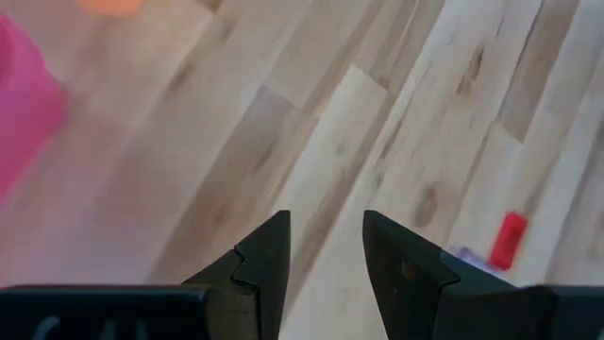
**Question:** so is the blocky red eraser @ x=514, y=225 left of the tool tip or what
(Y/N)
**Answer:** N.

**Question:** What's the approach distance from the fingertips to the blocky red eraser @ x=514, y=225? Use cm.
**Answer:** Roughly 13.8 cm.

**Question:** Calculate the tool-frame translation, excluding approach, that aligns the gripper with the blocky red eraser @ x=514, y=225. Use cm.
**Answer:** Right 17.4 cm and down 7.8 cm.

